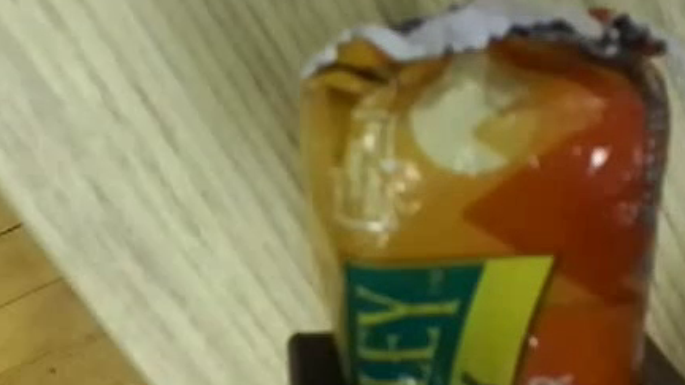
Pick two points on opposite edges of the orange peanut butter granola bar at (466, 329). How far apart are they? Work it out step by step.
Actual size ≈ 3.5 cm
Endpoints: (338, 321), (640, 340)
Size in the image = √((640 − 338)² + (340 − 321)²) = 303 px
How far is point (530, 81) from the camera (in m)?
0.120
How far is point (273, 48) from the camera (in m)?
0.182
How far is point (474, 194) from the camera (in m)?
0.123
